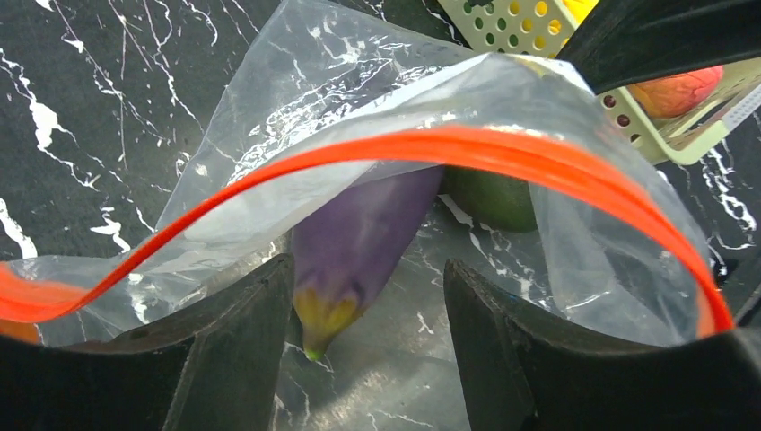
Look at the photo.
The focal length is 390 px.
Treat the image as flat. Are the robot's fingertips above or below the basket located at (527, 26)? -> below
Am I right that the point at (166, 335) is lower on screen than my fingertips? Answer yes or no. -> yes
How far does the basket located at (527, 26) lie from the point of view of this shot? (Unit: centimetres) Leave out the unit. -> 26.6
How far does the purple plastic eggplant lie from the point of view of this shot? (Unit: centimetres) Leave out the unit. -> 17.9
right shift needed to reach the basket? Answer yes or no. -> yes
